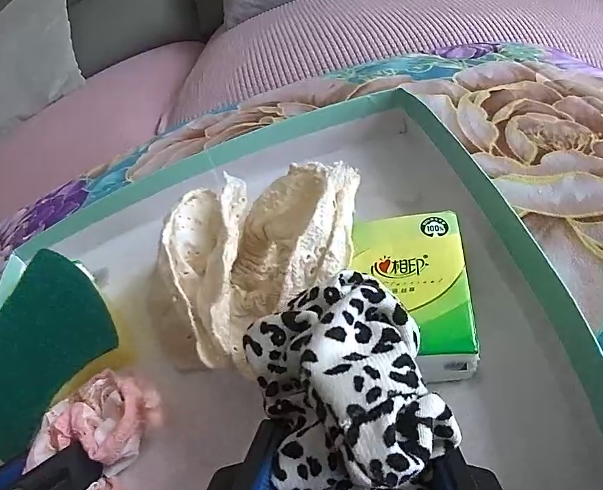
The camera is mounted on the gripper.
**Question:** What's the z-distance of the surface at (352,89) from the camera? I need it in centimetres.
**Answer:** 32.0

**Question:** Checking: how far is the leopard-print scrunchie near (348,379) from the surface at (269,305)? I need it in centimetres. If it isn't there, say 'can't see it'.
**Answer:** 4.9

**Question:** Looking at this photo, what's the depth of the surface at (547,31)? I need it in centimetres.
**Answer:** 37.3

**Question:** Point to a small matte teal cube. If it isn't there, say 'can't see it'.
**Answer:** can't see it

